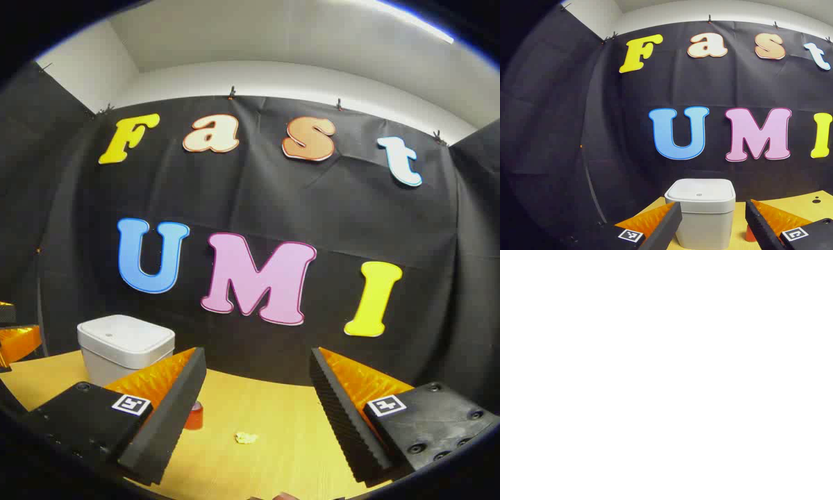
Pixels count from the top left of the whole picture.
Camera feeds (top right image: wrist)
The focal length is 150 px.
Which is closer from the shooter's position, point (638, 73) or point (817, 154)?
point (817, 154)

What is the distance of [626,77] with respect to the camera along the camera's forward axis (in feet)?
3.03

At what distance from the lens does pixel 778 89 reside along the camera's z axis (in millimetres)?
601

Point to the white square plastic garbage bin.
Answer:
[704, 227]

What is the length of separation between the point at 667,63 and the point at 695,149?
611 millimetres

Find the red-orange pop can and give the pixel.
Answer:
(750, 233)

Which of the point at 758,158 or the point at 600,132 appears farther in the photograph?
the point at 600,132

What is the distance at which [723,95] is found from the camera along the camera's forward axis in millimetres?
711

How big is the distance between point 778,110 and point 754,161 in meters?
0.34

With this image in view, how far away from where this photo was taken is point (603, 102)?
3.010 feet

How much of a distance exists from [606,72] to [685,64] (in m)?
0.57

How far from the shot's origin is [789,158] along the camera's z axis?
22.02 inches

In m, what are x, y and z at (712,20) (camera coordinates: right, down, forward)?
(0.245, -0.880, 0.780)

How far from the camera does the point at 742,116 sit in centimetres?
66.8

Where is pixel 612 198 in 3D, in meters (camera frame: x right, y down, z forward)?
(-0.425, 0.560, 0.868)

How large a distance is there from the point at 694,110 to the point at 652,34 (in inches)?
29.57

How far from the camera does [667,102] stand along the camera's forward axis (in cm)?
81.0

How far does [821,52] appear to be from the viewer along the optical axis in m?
0.46
